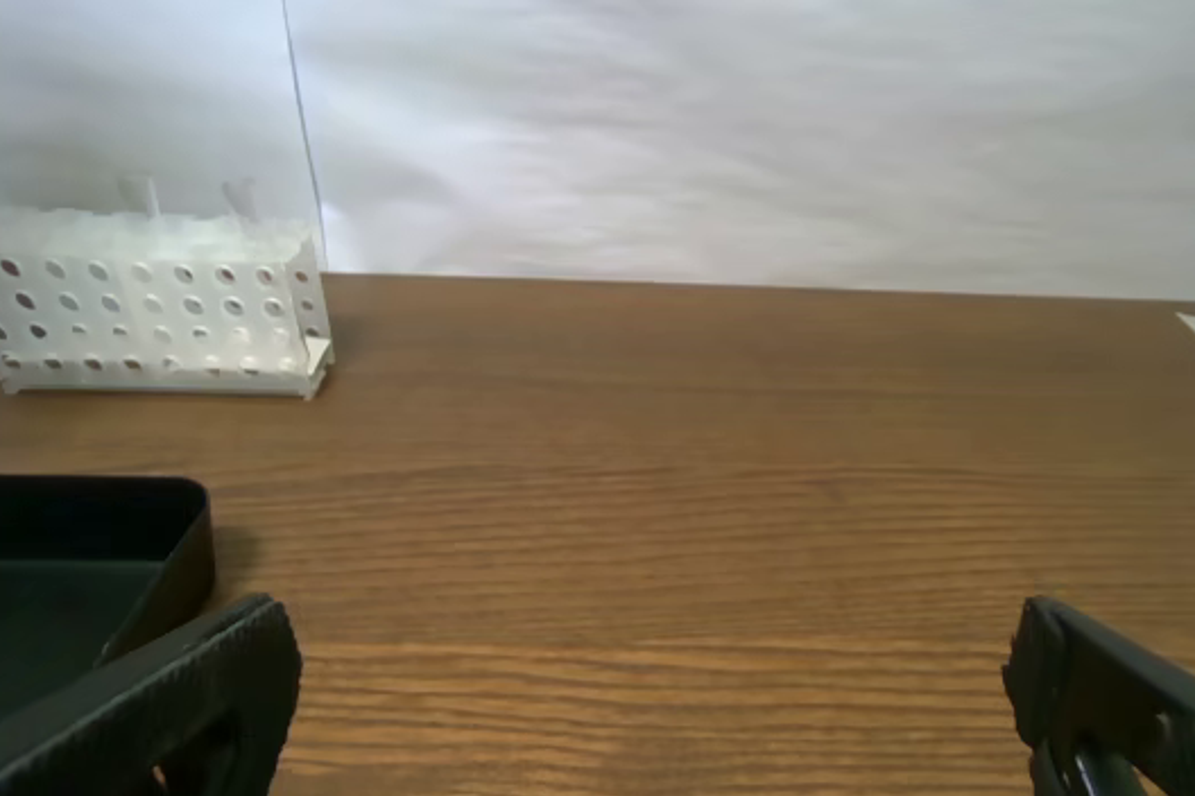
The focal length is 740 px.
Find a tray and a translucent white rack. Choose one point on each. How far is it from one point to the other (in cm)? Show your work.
Tray: at (73, 568), depth ≈ 31.8 cm
Translucent white rack: at (148, 301), depth ≈ 41.0 cm
Offset across the image ≈ 13.4 cm
Depth offset = 41.0 − 31.8 = 9.2 cm
Distance = √(offset across the image² + depth offset²) = √(13.4² + 9.2²) = 16.3 cm
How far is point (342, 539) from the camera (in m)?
0.35
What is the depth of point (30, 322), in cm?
41.2
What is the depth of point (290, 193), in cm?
57.1
